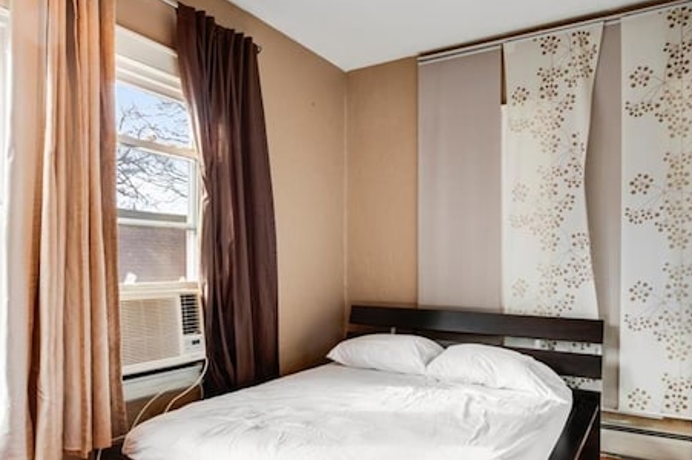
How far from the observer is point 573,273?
2.93 m

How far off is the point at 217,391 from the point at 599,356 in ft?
6.64

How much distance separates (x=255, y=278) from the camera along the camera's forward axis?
9.11 feet

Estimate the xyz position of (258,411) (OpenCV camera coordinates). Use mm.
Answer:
(-358, 741, 2036)

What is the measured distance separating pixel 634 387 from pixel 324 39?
2.71 m

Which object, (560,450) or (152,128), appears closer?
(560,450)

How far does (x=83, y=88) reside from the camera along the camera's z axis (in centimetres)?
191

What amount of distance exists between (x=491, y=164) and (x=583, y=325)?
1.09 metres

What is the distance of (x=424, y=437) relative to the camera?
1.77 meters

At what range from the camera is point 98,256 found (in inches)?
75.6

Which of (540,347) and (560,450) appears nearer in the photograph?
(560,450)

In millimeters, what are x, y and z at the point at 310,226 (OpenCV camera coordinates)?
(-242, -23, 3433)

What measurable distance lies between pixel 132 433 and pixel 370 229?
7.26ft

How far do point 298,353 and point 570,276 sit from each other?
1.70 m

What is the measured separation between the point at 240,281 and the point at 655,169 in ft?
7.45

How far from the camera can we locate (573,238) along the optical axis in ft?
9.64

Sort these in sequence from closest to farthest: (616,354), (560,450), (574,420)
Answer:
(560,450), (574,420), (616,354)

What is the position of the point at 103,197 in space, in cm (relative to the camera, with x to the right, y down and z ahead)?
(-97, -13, 201)

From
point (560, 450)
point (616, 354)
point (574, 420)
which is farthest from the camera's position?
point (616, 354)

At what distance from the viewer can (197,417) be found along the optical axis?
1.94 metres

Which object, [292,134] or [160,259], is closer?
[160,259]

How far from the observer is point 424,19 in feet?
9.88

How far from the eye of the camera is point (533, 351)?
294cm
